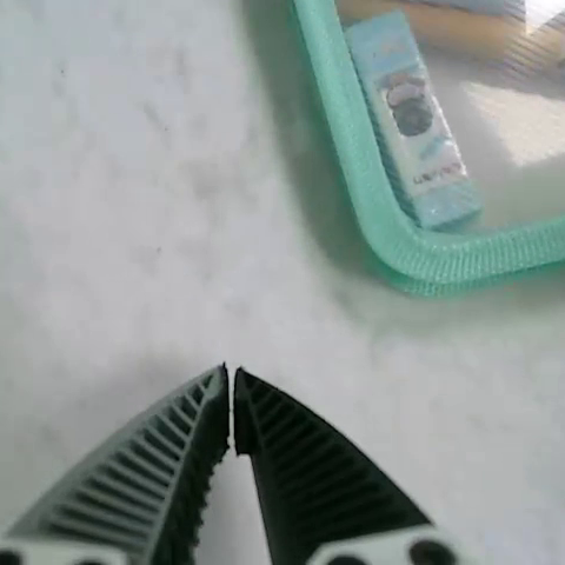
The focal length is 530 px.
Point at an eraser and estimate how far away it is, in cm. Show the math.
Position in the image: (436, 191)
Edge pixels: (377, 135), (440, 109)
Span in pixels = sqrt((440 - 377)^2 + (135 - 109)^2) = 68 px
Actual span: about 1.9 cm
Distance = focal length * actual span / span in pixels = 530 * 1.9 / 68 = 14.8 cm
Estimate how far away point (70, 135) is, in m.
0.169
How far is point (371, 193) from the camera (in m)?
0.150
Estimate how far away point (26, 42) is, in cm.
17.8
